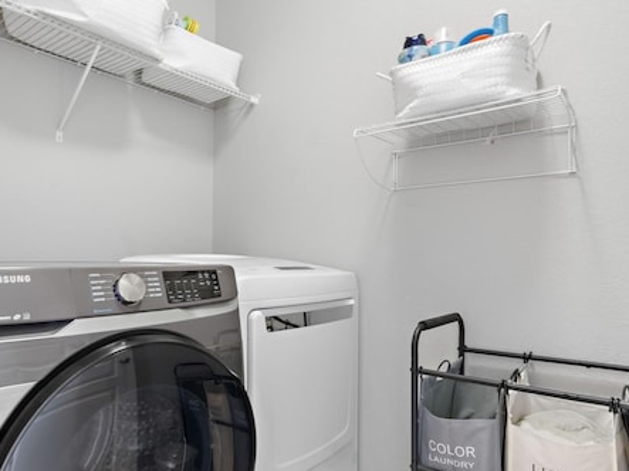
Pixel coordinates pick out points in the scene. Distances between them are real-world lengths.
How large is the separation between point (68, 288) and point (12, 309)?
101 millimetres

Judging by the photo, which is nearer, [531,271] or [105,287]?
[105,287]

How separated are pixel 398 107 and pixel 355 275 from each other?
0.64m

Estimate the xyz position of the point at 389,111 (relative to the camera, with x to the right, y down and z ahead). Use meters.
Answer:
(0.27, -0.45, 1.76)

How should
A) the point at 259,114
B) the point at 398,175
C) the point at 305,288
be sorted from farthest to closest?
the point at 259,114 > the point at 398,175 > the point at 305,288

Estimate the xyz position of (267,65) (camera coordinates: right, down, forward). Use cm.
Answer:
(-21, -75, 211)

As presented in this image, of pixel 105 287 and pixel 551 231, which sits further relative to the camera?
pixel 551 231

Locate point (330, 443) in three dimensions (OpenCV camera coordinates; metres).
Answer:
(0.05, 0.68, 1.51)

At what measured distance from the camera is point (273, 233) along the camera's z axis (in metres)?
2.04

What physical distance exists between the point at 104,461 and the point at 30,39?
1.35 metres

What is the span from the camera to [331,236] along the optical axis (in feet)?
6.16

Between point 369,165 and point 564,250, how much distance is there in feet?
2.32

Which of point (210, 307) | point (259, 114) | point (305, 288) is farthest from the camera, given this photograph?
point (259, 114)

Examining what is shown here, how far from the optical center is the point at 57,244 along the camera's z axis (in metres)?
1.62

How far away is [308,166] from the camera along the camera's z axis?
6.41ft

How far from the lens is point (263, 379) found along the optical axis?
1.24m

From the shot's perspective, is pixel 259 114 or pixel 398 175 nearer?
pixel 398 175

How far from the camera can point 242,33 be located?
7.25 feet

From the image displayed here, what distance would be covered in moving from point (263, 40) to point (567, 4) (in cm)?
119

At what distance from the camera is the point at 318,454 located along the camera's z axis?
1444 millimetres

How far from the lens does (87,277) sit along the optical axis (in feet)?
2.83

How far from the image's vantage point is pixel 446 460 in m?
1.23

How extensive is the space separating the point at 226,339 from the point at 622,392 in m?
1.05
